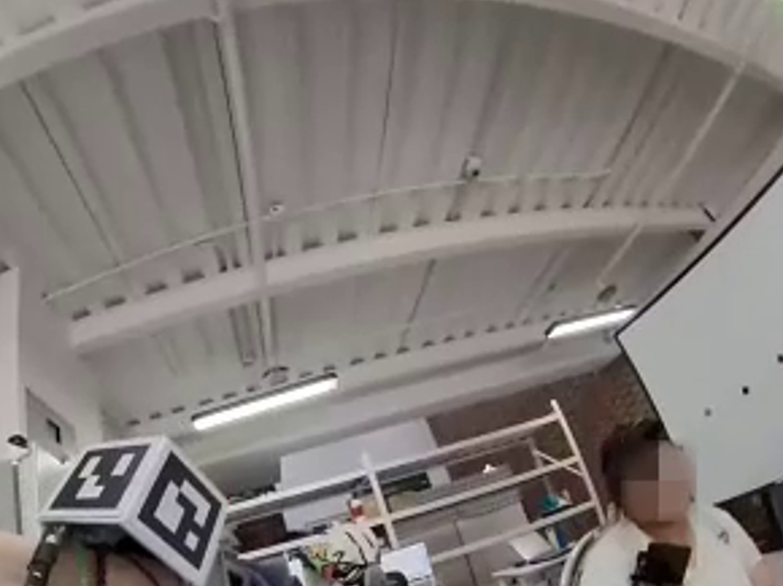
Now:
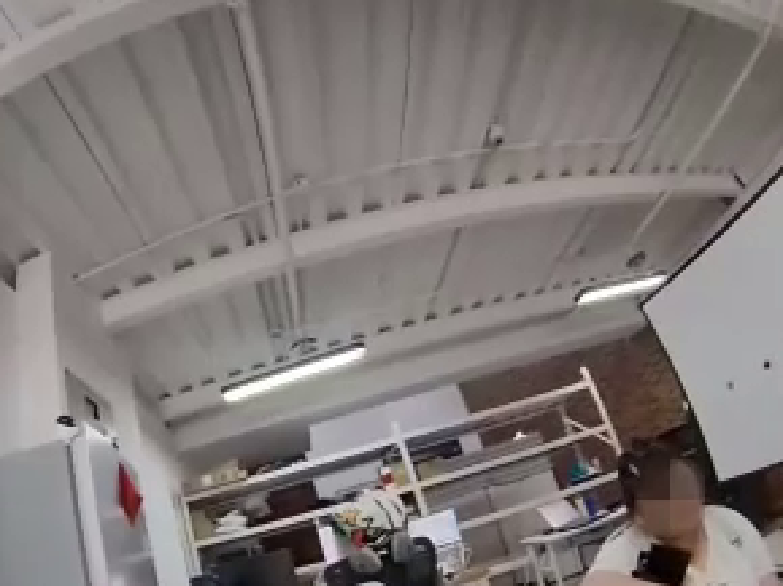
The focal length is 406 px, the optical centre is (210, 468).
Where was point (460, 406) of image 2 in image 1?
[429, 439]
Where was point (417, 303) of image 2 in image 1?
[389, 335]
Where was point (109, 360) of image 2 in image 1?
[75, 383]
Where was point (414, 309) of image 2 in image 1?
[386, 341]
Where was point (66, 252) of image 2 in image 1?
[36, 270]
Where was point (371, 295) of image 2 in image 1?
[344, 325]
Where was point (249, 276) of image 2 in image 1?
[222, 302]
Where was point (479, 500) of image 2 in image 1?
[448, 534]
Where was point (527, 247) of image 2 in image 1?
[499, 282]
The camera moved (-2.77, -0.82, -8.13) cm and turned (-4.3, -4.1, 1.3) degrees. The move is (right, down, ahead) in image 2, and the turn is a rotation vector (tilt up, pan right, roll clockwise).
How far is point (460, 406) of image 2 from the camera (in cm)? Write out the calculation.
Same point in image 1: (429, 439)
Lens distortion: too large to triangulate
Depth by eye: about 401.3 cm
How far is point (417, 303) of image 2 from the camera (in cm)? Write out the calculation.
Same point in image 1: (389, 335)
Lens distortion: too large to triangulate
Depth by eye: about 332.9 cm
